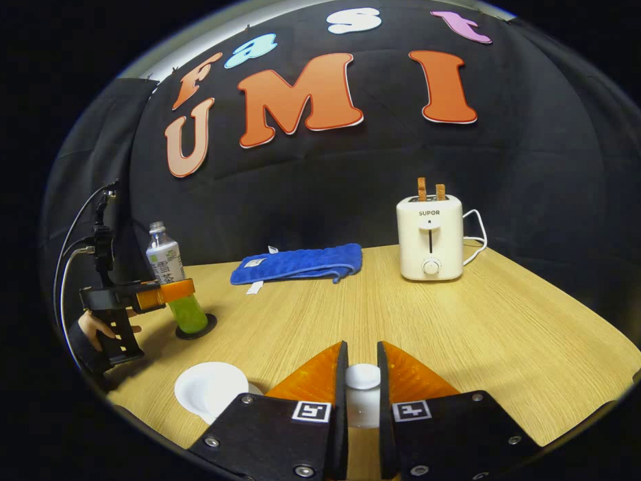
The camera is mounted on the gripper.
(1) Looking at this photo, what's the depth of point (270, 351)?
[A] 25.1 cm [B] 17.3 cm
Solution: A
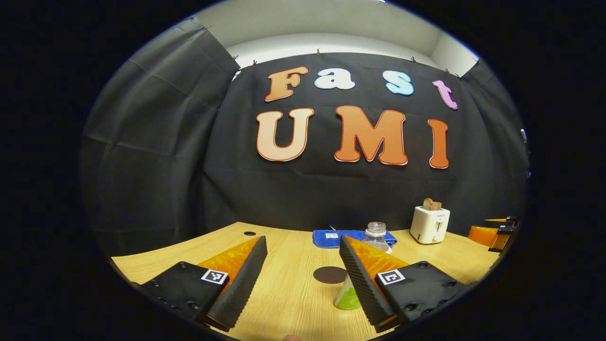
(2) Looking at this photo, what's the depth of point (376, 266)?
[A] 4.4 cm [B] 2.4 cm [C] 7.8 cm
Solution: C
